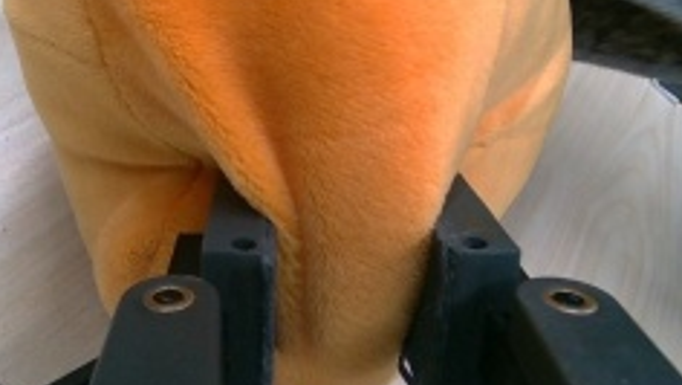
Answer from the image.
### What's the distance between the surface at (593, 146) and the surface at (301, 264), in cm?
24.5 cm

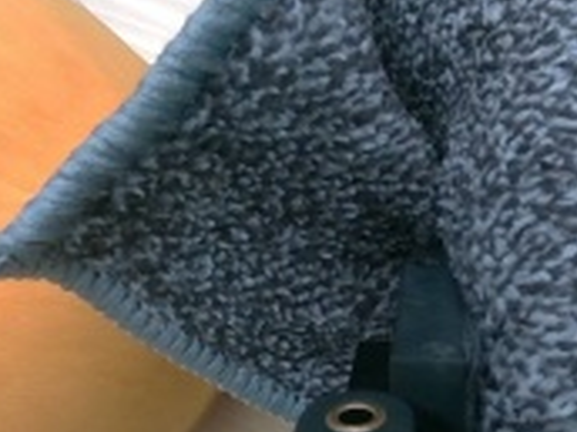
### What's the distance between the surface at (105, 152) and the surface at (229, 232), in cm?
1.9 cm

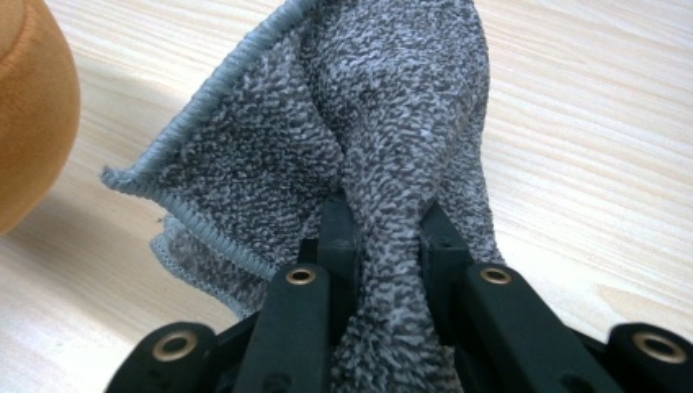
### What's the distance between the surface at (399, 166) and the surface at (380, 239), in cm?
1.9 cm

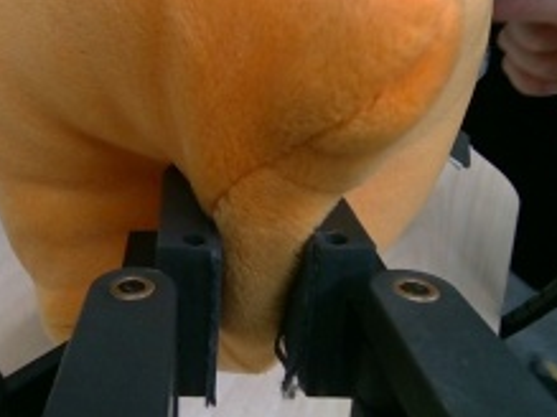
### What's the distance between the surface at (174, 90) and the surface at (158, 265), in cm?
2.5 cm

